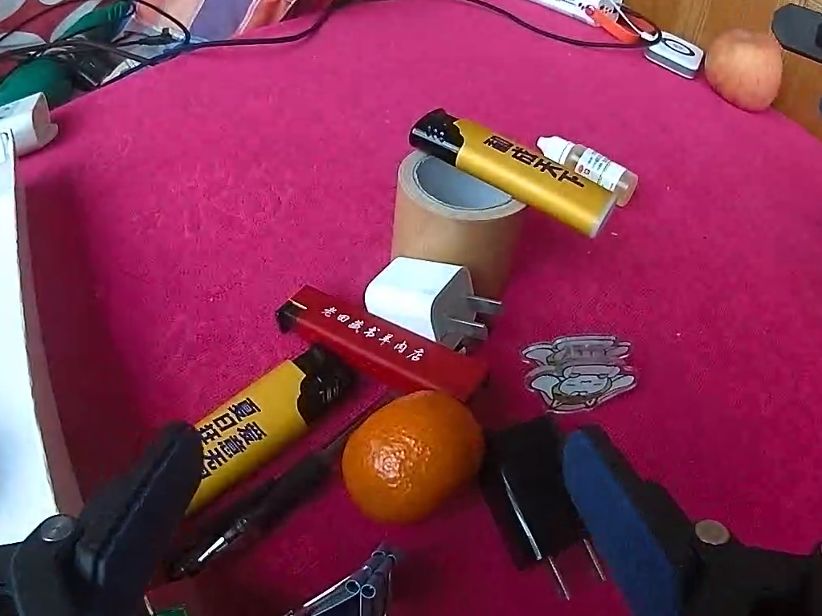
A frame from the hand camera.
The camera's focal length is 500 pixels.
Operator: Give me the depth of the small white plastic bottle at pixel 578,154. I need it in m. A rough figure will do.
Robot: About 0.25 metres.
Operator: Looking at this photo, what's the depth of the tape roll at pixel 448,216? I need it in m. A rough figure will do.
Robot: About 0.16 metres.
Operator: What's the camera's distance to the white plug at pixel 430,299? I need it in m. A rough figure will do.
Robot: About 0.16 metres.
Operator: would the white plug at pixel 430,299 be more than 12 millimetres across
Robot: Yes.
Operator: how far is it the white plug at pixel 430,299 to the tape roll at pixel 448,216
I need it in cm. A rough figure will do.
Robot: About 3 centimetres.
